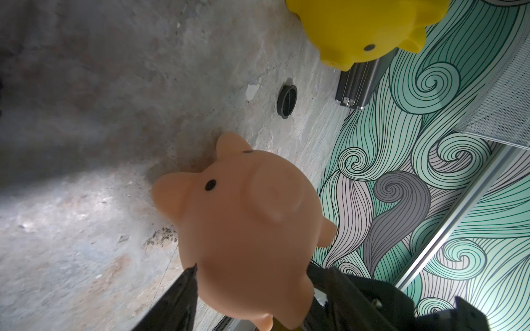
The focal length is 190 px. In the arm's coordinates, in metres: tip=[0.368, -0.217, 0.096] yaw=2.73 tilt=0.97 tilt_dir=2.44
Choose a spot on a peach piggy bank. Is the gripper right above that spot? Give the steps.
Peach piggy bank: pixel (243, 209)
Spot straight below the gripper: (162, 195)
Offset right in the picture ~ 0.013 m
Offset up in the picture ~ 0.021 m (measured parallel to the ground, though from here the point appears below the landing spot)
Picture right, in the arm's axes = (cos(yaw), sin(yaw)) = (cos(2.73), sin(2.73)) = (-0.916, 0.400)
Picture up, in the arm's axes = (-sin(yaw), cos(yaw)) = (-0.400, -0.916)
Move = offset right * picture right + offset up * picture up = 0.013 * (-0.916, 0.400) + 0.021 * (-0.400, -0.916) = (-0.020, -0.014) m
Goal = tip + move = (0.368, -0.217) + (-0.020, -0.014) = (0.348, -0.231) m
Length of the move = sqrt((-0.020)**2 + (-0.014)**2) = 0.024 m
Lined up (within 0.02 m)? 0.024 >= 0.02, so no
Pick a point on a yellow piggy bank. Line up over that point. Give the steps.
Yellow piggy bank: pixel (354, 30)
Spot straight below the gripper: (162, 195)
Offset right in the picture ~ 0.142 m
Offset up in the picture ~ 0.085 m
Picture right, in the arm's axes = (cos(yaw), sin(yaw)) = (cos(2.73), sin(2.73)) = (-0.916, 0.400)
Picture up, in the arm's axes = (-sin(yaw), cos(yaw)) = (-0.400, -0.916)
Move = offset right * picture right + offset up * picture up = 0.142 * (-0.916, 0.400) + 0.085 * (-0.400, -0.916) = (-0.164, -0.021) m
Goal = tip + move = (0.368, -0.217) + (-0.164, -0.021) = (0.204, -0.238) m
Length of the move = sqrt((-0.164)**2 + (-0.021)**2) = 0.165 m
Lined up to begin with (within 0.02 m)? 0.165 >= 0.02, so no
